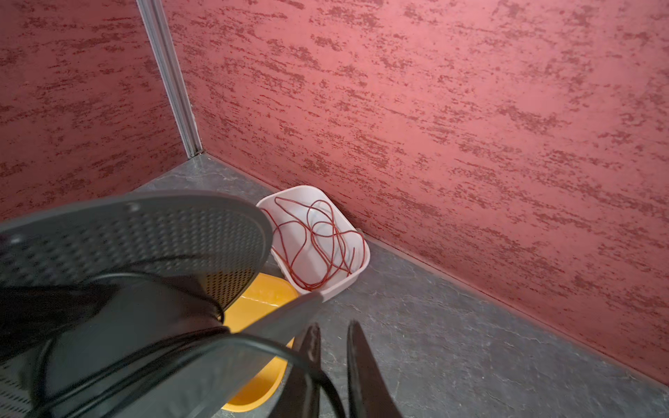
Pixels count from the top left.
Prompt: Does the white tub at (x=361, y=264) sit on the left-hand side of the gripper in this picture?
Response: No.

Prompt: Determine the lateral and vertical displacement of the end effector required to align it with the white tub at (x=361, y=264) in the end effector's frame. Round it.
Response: It's 2 in right and 8 in down.

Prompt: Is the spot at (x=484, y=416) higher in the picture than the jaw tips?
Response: No.

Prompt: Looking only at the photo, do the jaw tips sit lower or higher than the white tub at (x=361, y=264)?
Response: In the photo, the jaw tips appear lower than the white tub at (x=361, y=264).

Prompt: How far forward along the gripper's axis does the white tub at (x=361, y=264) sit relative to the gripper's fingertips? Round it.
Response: 11 in more.

